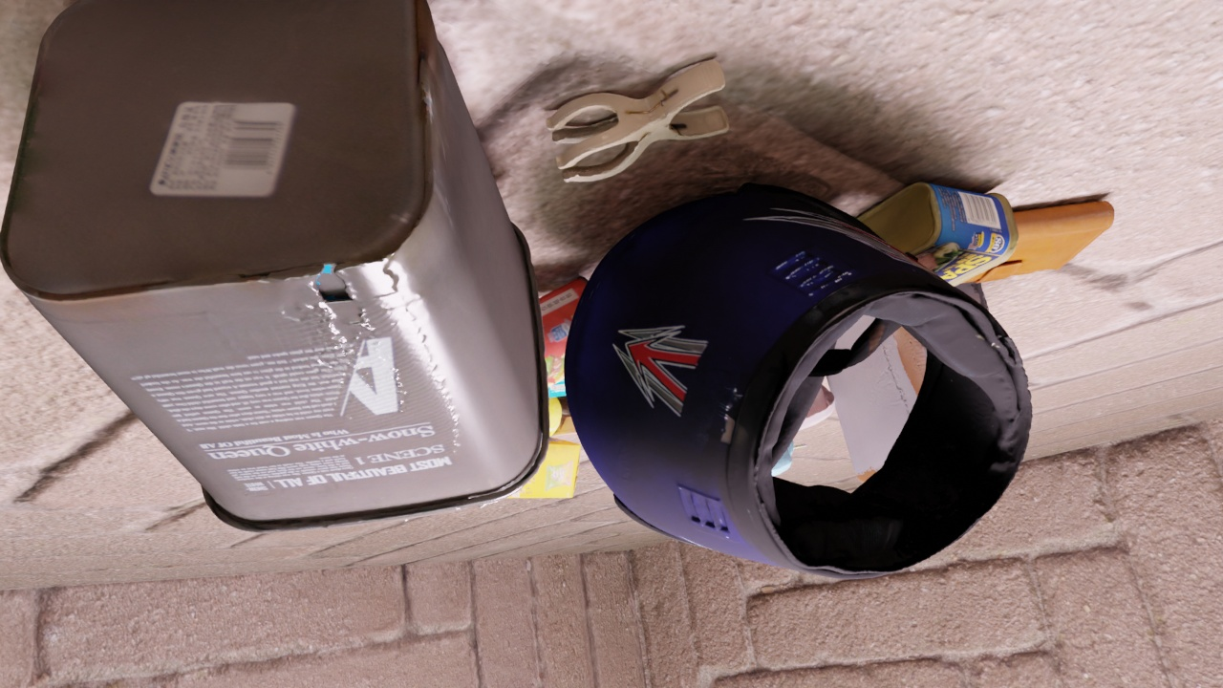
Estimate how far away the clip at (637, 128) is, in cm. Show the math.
Opposite edges: (547, 128), (725, 77)
Physical span ≈ 10.1 cm
Span in pixels = √((725 − 547)² + (128 − 77)²) = 185 px
Focal length ≈ 880 px
Distance from the camera = focal length × physical span / span in pixels = 880 × 10.1 / 185 = 48.0 cm
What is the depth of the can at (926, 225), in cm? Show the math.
Opposite edges: (857, 219), (1015, 219)
Physical span ≈ 12.0 cm
Span in pixels = 1015 − 857 = 158 px
Distance from the camera = focal length × physical span / span in pixels = 880 × 12.0 / 158 = 66.8 cm
